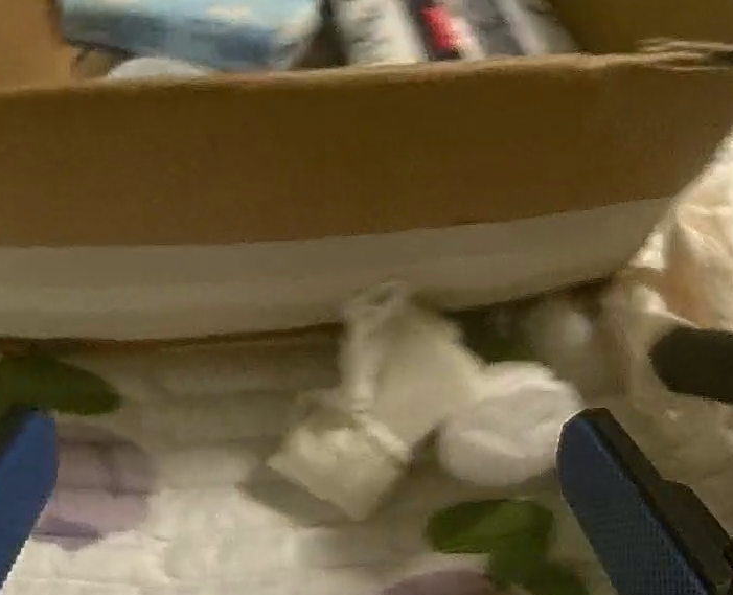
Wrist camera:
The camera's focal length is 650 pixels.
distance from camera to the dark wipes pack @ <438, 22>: 19 centimeters
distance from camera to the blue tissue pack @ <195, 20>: 16 centimeters
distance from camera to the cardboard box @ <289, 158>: 11 centimeters
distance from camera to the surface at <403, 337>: 16 centimeters
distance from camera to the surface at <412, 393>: 16 centimeters
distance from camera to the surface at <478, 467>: 15 centimeters
